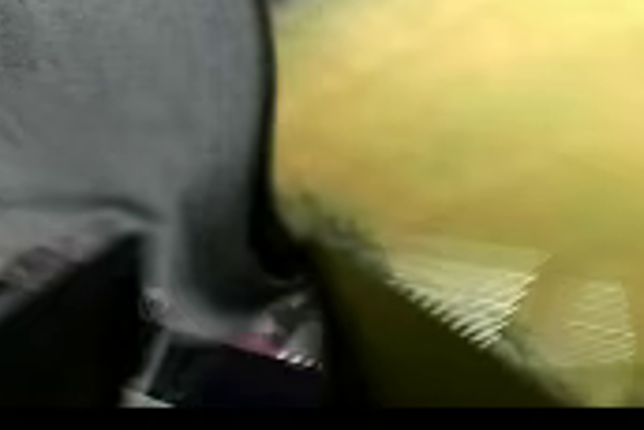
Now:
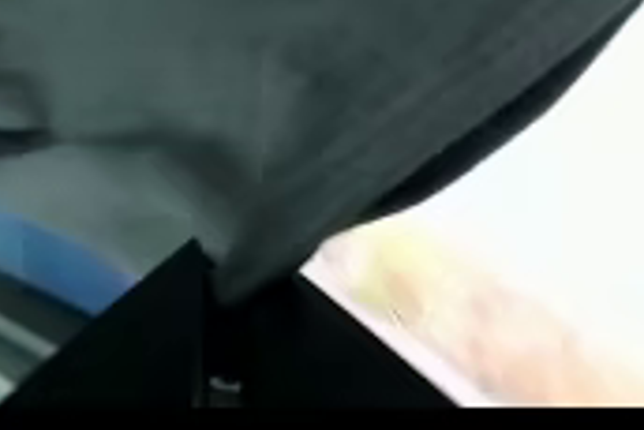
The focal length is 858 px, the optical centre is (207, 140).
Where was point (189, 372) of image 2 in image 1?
on the gripper
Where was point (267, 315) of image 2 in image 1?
on the gripper
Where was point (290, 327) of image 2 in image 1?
on the gripper
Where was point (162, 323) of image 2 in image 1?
on the gripper
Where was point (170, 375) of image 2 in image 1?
on the gripper
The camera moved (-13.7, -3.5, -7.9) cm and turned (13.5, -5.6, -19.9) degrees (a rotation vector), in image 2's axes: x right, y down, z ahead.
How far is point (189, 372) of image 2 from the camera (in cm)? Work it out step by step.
Match in image 1: it moves with the camera, so can't triangulate
Depth ≈ 10.7 cm
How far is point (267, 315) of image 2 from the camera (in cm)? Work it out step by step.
Match in image 1: it moves with the camera, so can't triangulate
Depth ≈ 12.4 cm
